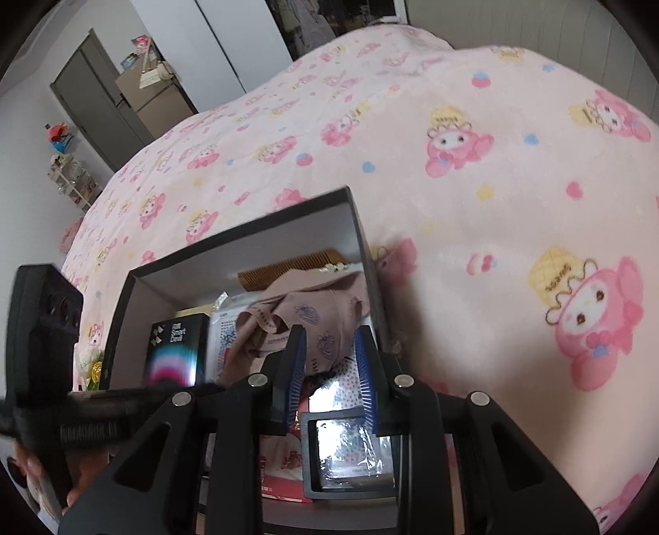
Q1. camera to point (324, 80) distance pls
A1. Roughly 57.7 centimetres.

Q2. Which one is farther, camera-wise: point (212, 411) or point (333, 244)?
A2. Point (333, 244).

Q3. closer one? point (372, 61) / point (315, 296)
A3. Point (315, 296).

Q4. I'd like to know which is nearer the camera: point (316, 366) or point (246, 81).
A4. Point (316, 366).

Q5. What's the spatial distance between point (212, 411) and point (316, 366)?
A5. Roughly 11.8 centimetres.

